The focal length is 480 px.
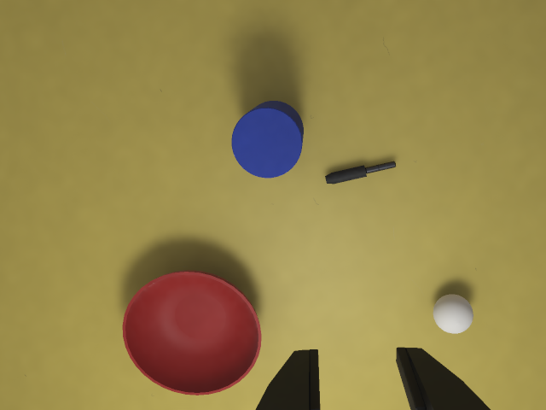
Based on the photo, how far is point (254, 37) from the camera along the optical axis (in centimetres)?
44.4

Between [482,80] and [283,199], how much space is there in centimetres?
22.2

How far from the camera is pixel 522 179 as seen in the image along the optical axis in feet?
1.510

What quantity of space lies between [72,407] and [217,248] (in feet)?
0.887

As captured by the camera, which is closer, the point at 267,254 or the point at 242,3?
the point at 242,3

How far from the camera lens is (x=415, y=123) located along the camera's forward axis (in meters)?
0.453

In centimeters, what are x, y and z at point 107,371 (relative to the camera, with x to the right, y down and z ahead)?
(-18.9, 19.0, 55.7)

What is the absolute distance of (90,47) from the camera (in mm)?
458

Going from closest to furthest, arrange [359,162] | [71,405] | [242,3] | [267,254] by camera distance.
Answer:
[242,3], [359,162], [267,254], [71,405]

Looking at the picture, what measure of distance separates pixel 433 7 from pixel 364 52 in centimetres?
7.3

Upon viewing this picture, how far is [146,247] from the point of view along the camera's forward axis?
0.511m

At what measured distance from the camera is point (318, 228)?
49.0 cm

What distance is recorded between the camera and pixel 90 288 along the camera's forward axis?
52.9cm

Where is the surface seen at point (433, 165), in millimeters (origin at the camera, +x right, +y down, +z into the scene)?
(159, -39, 463)

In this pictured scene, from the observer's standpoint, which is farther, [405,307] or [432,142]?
[405,307]

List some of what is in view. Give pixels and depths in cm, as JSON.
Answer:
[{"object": "cylinder", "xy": [268, 139], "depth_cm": 38.7}, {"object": "ball", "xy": [453, 313], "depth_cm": 46.6}, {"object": "plug", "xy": [356, 172], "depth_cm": 46.0}, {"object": "bowl", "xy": [192, 332], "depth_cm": 53.0}]

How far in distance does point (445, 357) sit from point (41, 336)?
45.2 cm

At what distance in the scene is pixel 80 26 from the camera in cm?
45.4
